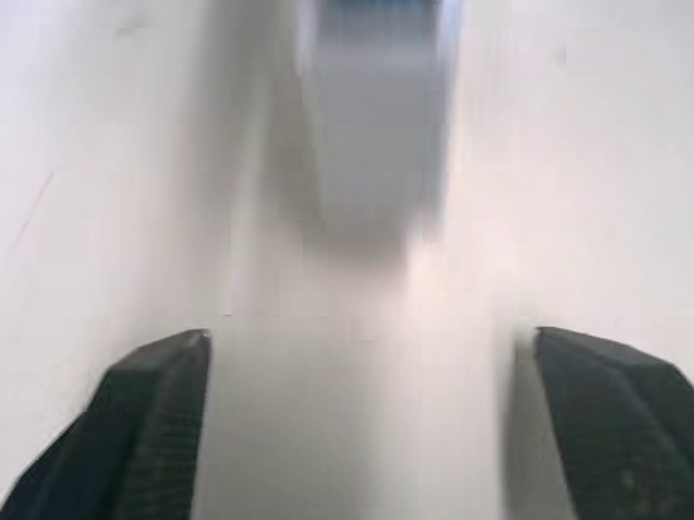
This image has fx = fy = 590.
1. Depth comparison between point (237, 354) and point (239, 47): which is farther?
point (239, 47)
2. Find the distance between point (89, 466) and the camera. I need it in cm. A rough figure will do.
6
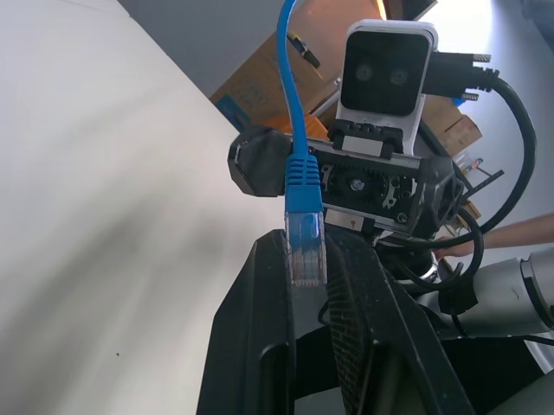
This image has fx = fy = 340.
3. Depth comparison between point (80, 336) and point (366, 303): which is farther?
point (80, 336)
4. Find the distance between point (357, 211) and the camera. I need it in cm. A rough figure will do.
16
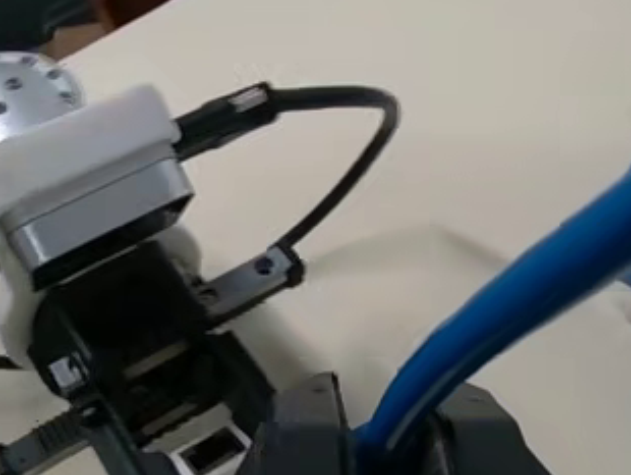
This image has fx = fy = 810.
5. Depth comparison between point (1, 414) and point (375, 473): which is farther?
point (1, 414)
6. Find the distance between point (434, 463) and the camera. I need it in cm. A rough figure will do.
8
